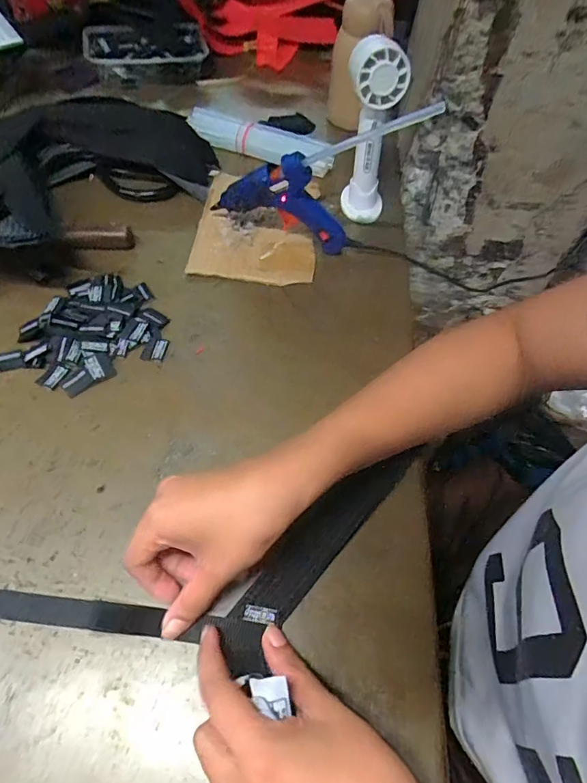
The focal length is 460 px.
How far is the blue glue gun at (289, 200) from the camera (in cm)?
45.6
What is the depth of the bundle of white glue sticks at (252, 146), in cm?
57.1
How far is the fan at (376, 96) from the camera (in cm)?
48.0
